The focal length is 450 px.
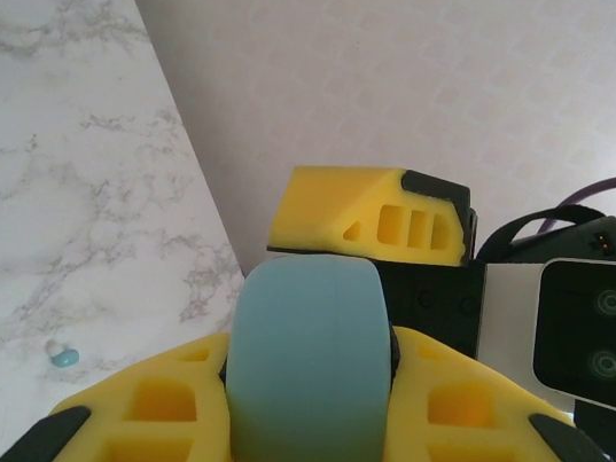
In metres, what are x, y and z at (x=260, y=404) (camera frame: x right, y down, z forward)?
(-0.007, 0.027, 0.070)

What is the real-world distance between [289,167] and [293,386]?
0.682 m

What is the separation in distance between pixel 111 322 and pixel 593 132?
0.646 m

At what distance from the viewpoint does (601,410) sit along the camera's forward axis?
0.437ft

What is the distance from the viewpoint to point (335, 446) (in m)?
0.069

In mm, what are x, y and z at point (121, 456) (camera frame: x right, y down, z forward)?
(-26, 31, 61)

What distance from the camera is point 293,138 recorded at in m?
0.720

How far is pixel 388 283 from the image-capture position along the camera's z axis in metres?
0.175

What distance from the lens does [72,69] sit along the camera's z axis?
0.500m

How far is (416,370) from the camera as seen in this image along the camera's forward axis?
77 mm

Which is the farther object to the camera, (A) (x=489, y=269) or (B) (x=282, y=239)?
(A) (x=489, y=269)

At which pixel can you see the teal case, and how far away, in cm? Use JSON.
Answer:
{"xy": [305, 391], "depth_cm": 7.0}

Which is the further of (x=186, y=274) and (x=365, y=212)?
(x=186, y=274)

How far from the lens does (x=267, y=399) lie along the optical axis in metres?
0.070

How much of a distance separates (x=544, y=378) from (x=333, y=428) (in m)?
0.101

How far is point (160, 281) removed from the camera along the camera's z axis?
55.4 cm

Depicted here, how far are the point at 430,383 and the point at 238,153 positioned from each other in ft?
2.338

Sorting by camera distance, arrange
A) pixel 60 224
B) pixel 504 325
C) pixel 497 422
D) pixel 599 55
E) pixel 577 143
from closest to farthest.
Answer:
1. pixel 497 422
2. pixel 504 325
3. pixel 60 224
4. pixel 599 55
5. pixel 577 143
